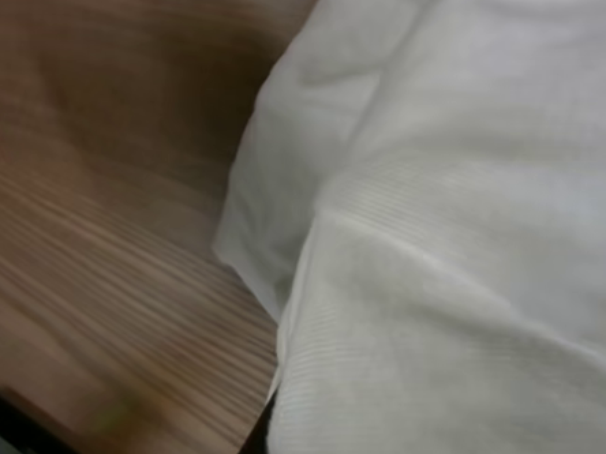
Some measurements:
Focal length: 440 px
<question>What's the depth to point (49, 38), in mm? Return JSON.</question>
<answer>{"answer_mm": 287}</answer>
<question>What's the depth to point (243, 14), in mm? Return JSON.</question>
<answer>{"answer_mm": 221}</answer>
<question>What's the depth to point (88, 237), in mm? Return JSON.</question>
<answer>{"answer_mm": 316}</answer>
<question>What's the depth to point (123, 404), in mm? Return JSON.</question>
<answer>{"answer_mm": 343}</answer>
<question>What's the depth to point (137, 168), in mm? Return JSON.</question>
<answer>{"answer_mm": 279}</answer>
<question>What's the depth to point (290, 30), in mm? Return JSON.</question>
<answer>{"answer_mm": 212}</answer>
